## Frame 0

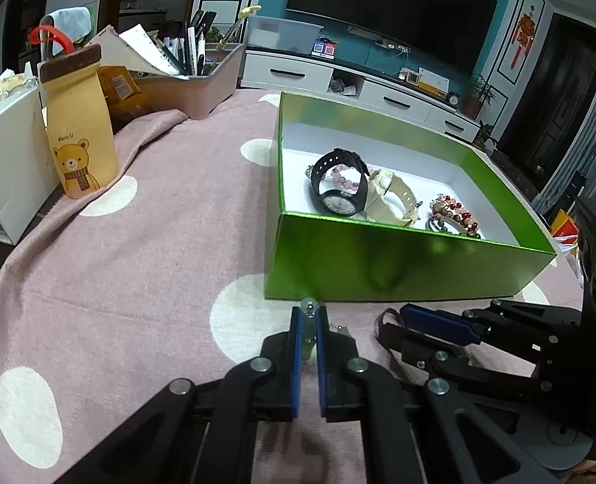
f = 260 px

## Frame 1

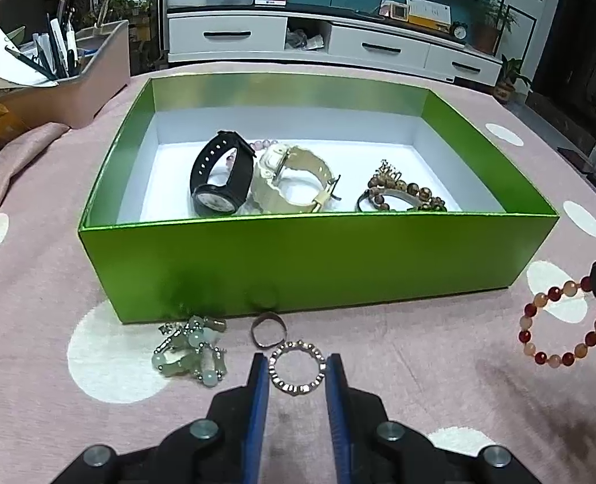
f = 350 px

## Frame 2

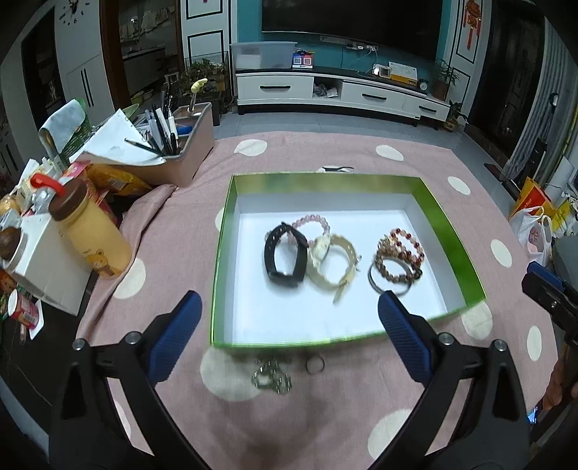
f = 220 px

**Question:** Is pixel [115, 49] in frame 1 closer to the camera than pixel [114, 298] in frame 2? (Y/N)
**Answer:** N

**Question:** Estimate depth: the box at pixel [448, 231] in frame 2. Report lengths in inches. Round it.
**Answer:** 9

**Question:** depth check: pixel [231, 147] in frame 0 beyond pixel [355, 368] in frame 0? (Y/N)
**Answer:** Y

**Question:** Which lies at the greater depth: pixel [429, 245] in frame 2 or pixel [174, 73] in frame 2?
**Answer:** pixel [174, 73] in frame 2

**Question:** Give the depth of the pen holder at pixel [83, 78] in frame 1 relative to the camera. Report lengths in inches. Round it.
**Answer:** 13

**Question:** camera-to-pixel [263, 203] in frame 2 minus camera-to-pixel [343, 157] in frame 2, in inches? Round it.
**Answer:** -5

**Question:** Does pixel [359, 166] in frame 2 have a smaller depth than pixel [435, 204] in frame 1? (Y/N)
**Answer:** N

